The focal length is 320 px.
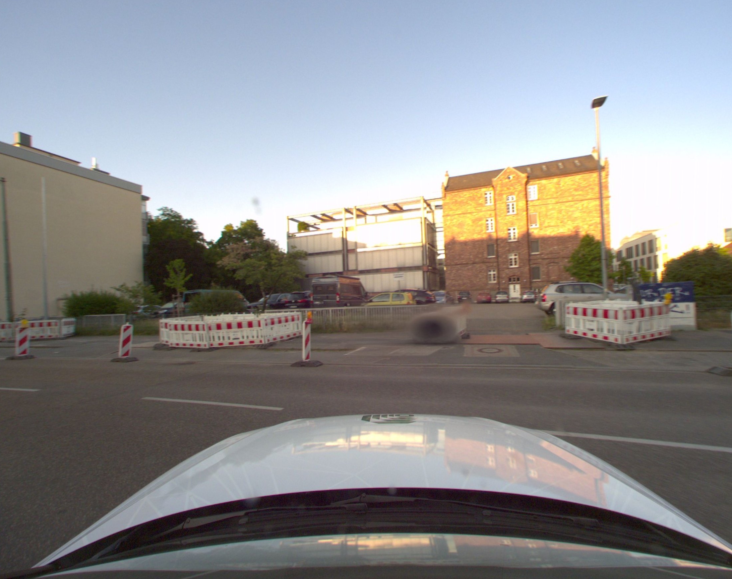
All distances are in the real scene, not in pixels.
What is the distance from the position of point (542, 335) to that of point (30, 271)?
41.2 meters

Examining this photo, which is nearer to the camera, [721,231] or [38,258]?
[38,258]

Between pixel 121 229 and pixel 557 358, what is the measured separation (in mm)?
44914

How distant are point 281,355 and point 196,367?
2.42 m

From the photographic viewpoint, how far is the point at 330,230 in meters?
57.5

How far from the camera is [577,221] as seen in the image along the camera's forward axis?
42527mm

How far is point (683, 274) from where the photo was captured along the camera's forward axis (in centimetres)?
1183

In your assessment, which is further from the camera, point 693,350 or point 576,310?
point 576,310

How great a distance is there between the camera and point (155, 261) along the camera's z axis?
39.3 m

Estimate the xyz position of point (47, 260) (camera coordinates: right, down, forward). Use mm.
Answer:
(-29469, -2648, 31774)

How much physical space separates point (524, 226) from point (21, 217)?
180 ft

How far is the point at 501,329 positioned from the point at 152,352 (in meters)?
13.9

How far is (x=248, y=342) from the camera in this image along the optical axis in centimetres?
1222

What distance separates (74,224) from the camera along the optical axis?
3391 cm

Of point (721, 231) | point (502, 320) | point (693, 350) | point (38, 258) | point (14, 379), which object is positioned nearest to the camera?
point (693, 350)

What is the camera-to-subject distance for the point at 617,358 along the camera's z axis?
7.27 metres

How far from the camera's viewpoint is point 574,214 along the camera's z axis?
4270 cm

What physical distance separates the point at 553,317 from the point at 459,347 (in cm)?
626

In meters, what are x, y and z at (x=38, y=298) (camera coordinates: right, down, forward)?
(-29.65, 0.80, 31.09)

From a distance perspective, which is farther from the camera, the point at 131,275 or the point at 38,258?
the point at 131,275

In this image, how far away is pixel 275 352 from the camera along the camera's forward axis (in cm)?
1136

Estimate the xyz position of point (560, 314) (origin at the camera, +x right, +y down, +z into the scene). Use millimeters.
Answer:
(7691, 947, 12235)

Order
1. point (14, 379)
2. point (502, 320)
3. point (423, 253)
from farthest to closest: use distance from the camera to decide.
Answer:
point (423, 253)
point (502, 320)
point (14, 379)
